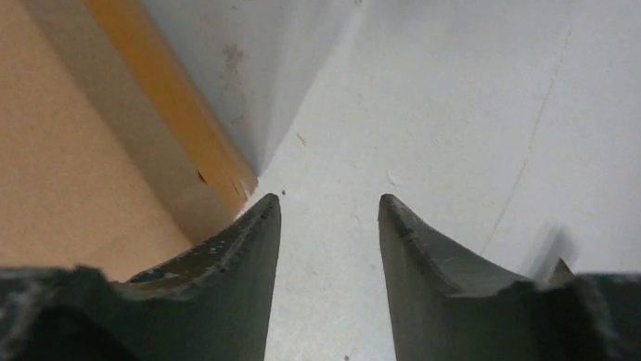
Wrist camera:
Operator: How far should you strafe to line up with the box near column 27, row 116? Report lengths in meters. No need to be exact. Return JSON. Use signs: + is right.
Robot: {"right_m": -0.09}
